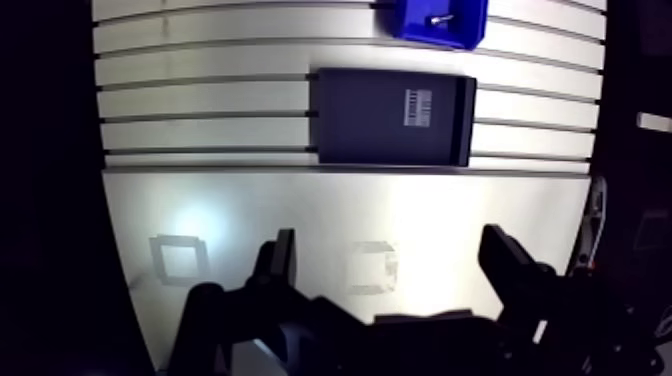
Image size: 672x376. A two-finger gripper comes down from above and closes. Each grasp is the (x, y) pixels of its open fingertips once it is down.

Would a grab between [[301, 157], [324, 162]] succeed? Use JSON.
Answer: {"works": false, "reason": "slips"}

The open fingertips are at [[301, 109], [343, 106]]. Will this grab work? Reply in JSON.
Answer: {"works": true}

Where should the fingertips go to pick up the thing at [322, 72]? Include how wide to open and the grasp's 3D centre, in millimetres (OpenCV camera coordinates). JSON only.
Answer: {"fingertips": [[310, 110], [334, 114]], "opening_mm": 32, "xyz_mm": [1, -106, 503]}

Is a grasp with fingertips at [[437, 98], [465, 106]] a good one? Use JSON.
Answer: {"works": false, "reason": "finger_hits_object"}

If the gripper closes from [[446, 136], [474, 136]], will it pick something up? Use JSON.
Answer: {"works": true}

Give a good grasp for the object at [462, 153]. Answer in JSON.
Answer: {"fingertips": [[444, 120], [477, 123]]}

